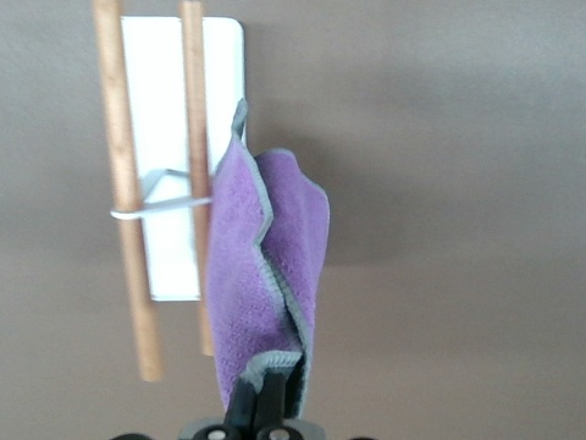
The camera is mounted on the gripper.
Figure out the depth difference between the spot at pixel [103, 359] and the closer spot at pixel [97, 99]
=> 2.8 inches
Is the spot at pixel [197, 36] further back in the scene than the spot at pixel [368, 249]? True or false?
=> false
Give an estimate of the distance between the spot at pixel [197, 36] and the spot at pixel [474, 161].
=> 10.5 inches
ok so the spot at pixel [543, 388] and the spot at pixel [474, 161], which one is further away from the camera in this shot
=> the spot at pixel [543, 388]
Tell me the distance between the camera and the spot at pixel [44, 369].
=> 18.1 inches
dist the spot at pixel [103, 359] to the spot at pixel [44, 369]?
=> 2.3 inches
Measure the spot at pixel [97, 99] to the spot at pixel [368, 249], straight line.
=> 10.6 inches
